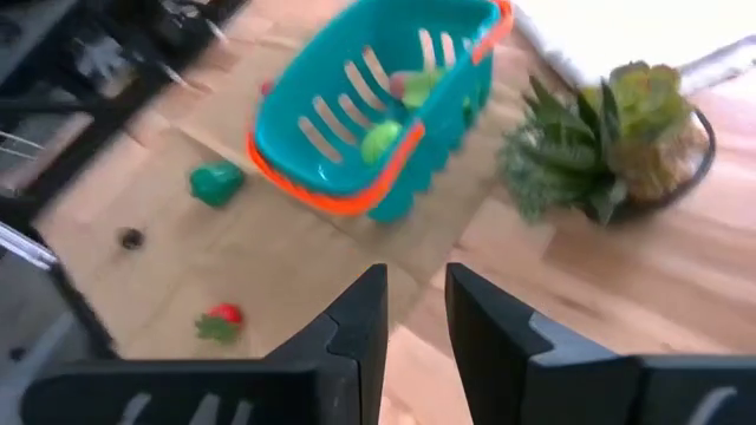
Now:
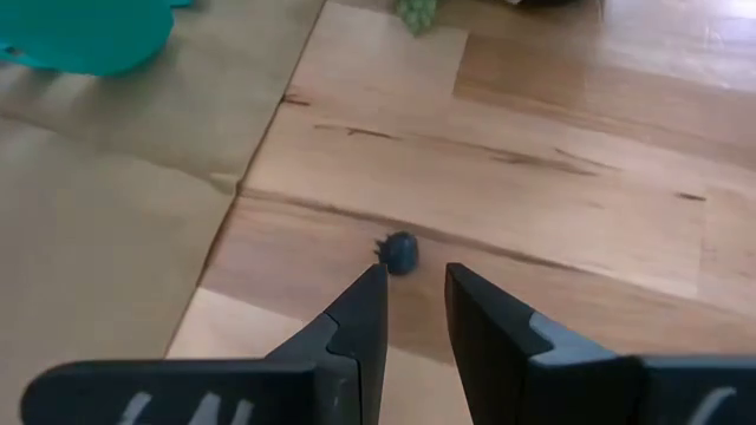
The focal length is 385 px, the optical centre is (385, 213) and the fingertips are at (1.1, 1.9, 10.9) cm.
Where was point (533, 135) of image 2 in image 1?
[580, 291]
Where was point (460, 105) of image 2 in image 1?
[543, 266]
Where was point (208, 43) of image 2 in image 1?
[426, 211]
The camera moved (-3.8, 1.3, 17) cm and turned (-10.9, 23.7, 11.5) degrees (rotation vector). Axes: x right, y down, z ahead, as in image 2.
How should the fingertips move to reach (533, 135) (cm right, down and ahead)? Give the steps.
In image 1: (580, 291)
Lens distortion: small
Corrected for the turn = (580, 291) rotated by (10.9, -23.7, -11.5) degrees = (409, 191)
Shift in x = 409 - 533 = -124 px
Pixels from centre = 409 - 385 = 24 px
Depth = (focal length · move right - pixels from centre · move ahead) / shift = (385 · (-3.8) - 24 · 17) / (-124) = (-1463 - 408) / (-124) = -1871 / (-124) = 15.1 cm
Right of the camera = (x - centre x) · depth / focal length = (533 - 385) · 15.1 / 385 = 5.8 cm
Down from the camera = (y - centre y) · depth / focal length = (135 - 213) · 15.1 / 385 = -3.1 cm
Offset = (right, down, depth) - fingertips = (5.8, -3.1, 15.1) - (1.1, 1.9, 10.9) = (4.7, -5.0, 4.2) cm
Would the fingertips close on that exact spot? no
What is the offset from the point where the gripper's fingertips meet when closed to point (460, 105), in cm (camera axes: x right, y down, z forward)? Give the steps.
In image 1: (543, 266)
Lens distortion: small
Corrected for the turn = (543, 266) rotated by (10.9, -23.7, -11.5) degrees = (376, 176)
Shift in x = 376 - 460 = -84 px
Pixels from centre = 376 - 385 = -9 px
Depth = (focal length · move right - pixels from centre · move ahead) / shift = (385 · (-3.8) - (-9) · 17) / (-84) = (-1463 - (-153)) / (-84) = -1310 / (-84) = 15.6 cm
Right of the camera = (x - centre x) · depth / focal length = (460 - 385) · 15.6 / 385 = 3.0 cm
Down from the camera = (y - centre y) · depth / focal length = (105 - 213) · 15.6 / 385 = -4.4 cm
Offset = (right, down, depth) - fingertips = (3.0, -4.4, 15.6) - (1.1, 1.9, 10.9) = (1.9, -6.3, 4.7) cm
Would the fingertips close on that exact spot? no
